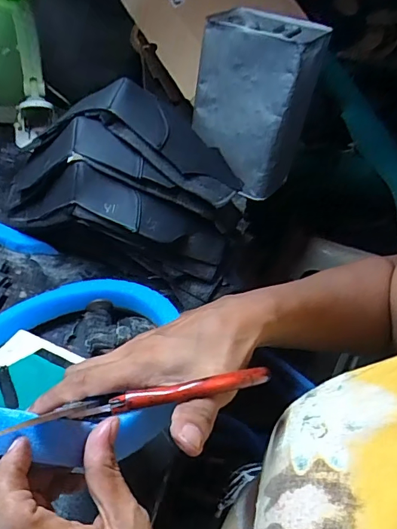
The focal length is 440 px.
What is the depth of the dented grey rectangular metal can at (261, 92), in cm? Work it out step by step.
Edges: (296, 18), (242, 195)
True size: about 28.8 cm
Size in pixels = sqrt((296 - 242)^2 + (195 - 18)^2) = 185 px
Distance from the camera = focal length * true size / size in pixels = 440 * 28.8 / 185 = 68.5 cm
